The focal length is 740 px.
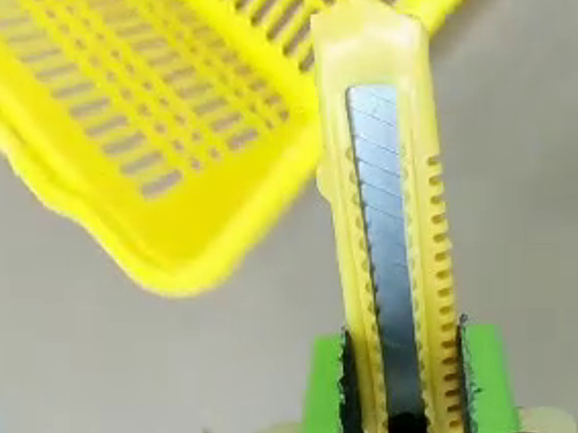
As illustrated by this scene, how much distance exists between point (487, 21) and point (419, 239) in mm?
293

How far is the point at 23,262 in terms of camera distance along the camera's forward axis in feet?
1.863

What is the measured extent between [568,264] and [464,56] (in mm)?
136

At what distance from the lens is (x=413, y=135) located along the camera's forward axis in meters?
0.128

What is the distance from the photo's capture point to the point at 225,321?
0.508 m

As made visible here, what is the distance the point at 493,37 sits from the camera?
391 mm

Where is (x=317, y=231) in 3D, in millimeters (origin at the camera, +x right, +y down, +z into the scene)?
(18, 10, 463)

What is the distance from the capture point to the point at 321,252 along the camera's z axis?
0.466 m

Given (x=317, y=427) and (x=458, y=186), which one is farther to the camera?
(x=458, y=186)

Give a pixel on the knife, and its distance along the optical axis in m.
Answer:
(384,209), 0.133 m

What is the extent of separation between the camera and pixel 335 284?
0.469 metres

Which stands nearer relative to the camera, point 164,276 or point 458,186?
point 164,276

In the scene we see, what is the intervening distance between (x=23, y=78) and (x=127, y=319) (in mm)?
269

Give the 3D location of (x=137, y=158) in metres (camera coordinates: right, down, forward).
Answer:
(-0.066, -0.025, 0.319)

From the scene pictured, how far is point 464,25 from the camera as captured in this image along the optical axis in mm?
395

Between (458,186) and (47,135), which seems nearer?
(47,135)

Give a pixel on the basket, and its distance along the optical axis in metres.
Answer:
[58,43], 0.340 metres

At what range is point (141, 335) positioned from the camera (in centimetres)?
54.0
